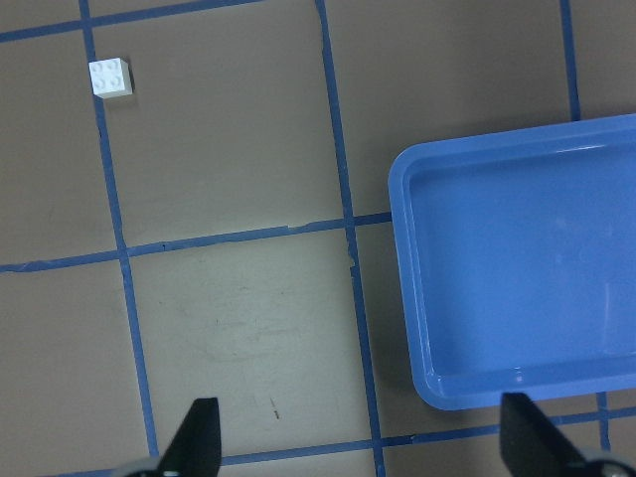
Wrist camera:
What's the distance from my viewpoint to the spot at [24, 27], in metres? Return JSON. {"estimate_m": 0.476}
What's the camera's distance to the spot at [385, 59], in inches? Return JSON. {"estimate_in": 18.5}
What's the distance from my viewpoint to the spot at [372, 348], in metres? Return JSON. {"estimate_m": 0.488}
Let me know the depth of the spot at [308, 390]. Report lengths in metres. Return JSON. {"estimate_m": 0.493}
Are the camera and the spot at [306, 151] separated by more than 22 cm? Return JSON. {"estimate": true}
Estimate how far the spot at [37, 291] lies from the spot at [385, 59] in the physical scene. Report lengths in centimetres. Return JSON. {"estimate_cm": 44.1}
